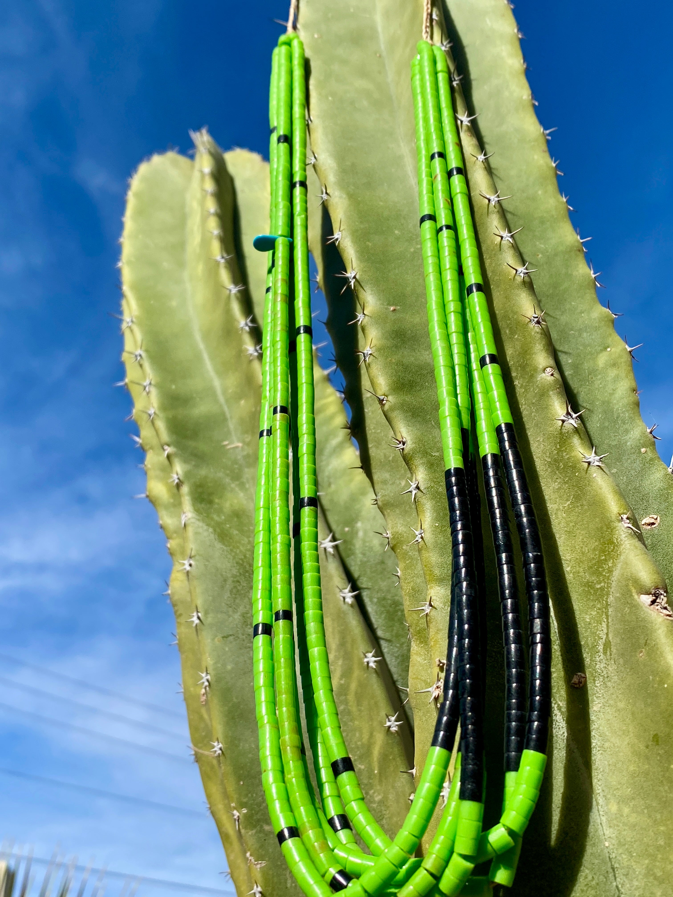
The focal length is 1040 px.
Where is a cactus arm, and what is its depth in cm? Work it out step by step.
Pixel: (220, 505)
Opposite edges: (155, 160), (290, 887)
Apparent span = √((290 − 155)² + (887 − 160)²) = 739 px
Physical span ≈ 30.0 cm
Distance from the camera = focal length × physical span / apparent span = 1040 × 30.0 / 739 = 42.2 cm
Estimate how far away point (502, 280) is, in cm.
34.6
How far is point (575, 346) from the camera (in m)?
0.36
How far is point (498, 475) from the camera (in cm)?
30.9
